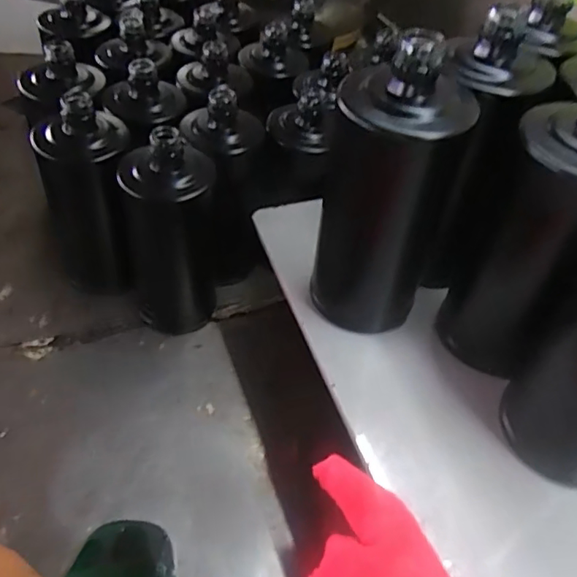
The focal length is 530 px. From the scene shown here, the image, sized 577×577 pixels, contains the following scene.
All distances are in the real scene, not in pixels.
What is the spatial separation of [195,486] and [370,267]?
0.218 metres

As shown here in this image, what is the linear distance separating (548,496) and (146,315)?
37.6cm

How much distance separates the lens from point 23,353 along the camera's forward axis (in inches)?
19.25

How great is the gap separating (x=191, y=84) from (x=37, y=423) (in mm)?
348

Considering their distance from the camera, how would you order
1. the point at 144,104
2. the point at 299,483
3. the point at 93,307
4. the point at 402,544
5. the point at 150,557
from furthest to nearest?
the point at 93,307, the point at 144,104, the point at 299,483, the point at 150,557, the point at 402,544

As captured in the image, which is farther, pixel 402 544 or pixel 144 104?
pixel 144 104

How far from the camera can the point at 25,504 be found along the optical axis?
0.397 meters

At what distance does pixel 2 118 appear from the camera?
73.3cm

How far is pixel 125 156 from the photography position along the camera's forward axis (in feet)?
1.438

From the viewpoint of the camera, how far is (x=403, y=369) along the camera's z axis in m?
0.397

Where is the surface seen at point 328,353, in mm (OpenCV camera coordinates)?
(30, 48, 395)

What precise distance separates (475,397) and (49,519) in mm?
323

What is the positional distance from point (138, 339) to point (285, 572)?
24.7 cm

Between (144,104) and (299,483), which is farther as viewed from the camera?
(144,104)

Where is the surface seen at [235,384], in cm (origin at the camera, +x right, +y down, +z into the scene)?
(-4.9, 8.9, 49.5)

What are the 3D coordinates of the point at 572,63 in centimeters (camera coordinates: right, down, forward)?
(18.4, -14.6, 34.6)

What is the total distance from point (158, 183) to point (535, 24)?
0.970 ft

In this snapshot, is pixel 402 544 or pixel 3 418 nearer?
pixel 402 544

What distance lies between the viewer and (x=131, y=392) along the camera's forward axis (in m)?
0.477

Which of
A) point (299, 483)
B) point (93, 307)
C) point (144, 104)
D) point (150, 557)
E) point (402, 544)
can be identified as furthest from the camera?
point (93, 307)

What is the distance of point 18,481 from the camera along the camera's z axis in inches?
16.11

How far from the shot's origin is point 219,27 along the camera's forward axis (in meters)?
0.608

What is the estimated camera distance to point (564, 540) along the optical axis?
0.358 m
